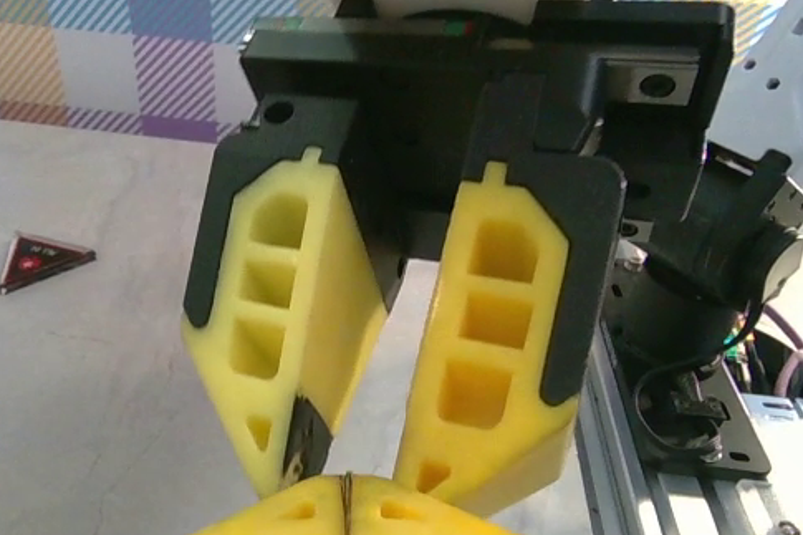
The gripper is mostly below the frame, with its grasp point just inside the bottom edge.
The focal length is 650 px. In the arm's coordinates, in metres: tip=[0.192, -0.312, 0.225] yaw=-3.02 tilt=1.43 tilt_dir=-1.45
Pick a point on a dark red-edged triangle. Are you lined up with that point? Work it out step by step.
Dark red-edged triangle: at (38, 259)
Spot straight below the gripper: below the picture
Gap right in the picture ≈ -0.213 m
Gap up in the picture ≈ 0.335 m
Picture right, in the arm's axes = (cos(yaw), sin(yaw)) = (cos(-3.02), sin(-3.02)) = (-0.993, -0.121)
Picture up, in the arm's axes = (-sin(yaw), cos(yaw)) = (0.121, -0.993)
Move = gap right × picture right + gap up × picture up = -0.213 × (-0.993, -0.121) + 0.335 × (0.121, -0.993) = (0.252, -0.307) m
Target = tip + move = (0.192, -0.312) + (0.252, -0.307) = (0.444, -0.619) m
Length of the move = √(0.252² + (-0.307)²) = 0.397 m
Lined up (within 0.02 m)? 0.397 ≥ 0.02, so no
